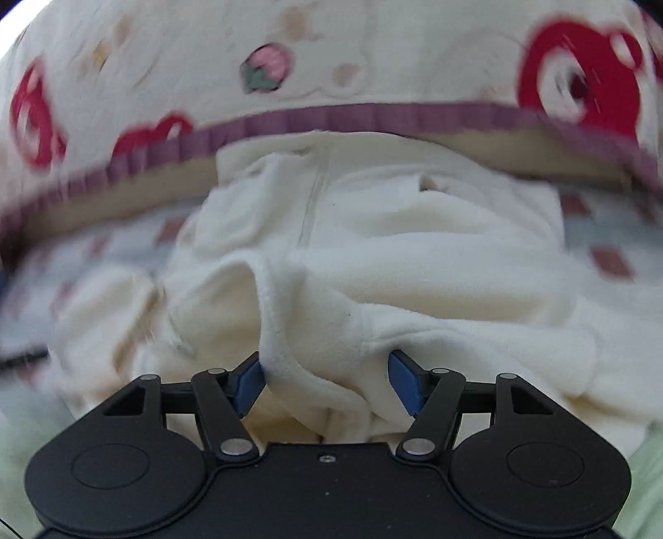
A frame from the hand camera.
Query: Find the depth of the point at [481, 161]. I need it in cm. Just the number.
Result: 37.7
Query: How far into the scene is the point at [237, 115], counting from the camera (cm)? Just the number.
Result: 36.2
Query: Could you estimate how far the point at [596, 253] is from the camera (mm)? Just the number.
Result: 280
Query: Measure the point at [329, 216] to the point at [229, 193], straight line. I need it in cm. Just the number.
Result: 13.9
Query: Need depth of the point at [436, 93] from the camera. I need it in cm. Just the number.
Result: 31.9
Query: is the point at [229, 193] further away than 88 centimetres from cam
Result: No
